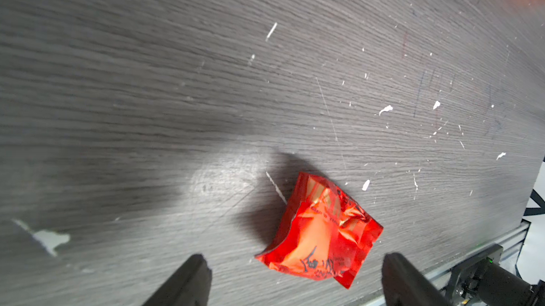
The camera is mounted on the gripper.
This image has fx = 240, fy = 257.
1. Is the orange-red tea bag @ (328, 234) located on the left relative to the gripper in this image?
no
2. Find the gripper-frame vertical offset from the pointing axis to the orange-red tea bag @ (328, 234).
2.2 centimeters down
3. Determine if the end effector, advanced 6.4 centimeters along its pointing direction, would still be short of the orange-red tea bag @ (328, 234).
no
